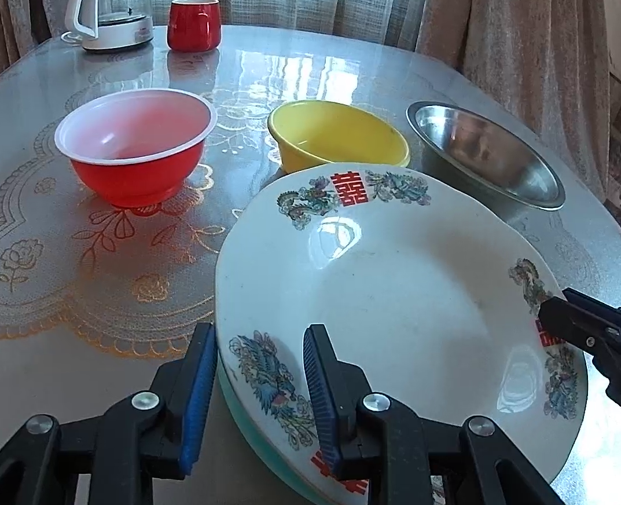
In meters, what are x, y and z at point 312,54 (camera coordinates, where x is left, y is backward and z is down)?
(-0.013, -0.575, -0.356)

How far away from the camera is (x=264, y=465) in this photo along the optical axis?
0.136 metres

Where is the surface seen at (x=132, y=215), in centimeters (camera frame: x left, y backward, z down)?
(12.1, -22.1, -2.5)

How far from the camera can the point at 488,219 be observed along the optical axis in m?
0.209

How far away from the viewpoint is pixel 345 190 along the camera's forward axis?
0.659 feet

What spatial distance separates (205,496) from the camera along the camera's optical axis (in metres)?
0.120

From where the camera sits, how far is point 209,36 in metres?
0.473

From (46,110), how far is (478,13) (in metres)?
1.081

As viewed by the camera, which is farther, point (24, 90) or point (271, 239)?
point (24, 90)

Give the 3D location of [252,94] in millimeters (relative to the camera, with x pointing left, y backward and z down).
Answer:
(65, -394, -189)

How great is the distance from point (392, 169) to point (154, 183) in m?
0.149

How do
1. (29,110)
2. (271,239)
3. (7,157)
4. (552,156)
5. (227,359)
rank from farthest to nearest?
(552,156)
(29,110)
(7,157)
(271,239)
(227,359)

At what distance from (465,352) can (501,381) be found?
2.8cm

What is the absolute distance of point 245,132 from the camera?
0.323 m

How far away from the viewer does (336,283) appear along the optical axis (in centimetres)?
18.3

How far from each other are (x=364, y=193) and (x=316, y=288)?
67 millimetres

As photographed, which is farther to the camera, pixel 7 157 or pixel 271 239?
pixel 7 157

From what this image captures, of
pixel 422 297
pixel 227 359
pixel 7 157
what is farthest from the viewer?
pixel 7 157

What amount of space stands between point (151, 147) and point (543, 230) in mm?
387

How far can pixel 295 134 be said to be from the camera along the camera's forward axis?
298 millimetres

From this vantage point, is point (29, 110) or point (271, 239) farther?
point (29, 110)

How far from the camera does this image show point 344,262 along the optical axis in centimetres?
19.2

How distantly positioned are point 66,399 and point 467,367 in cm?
20.4
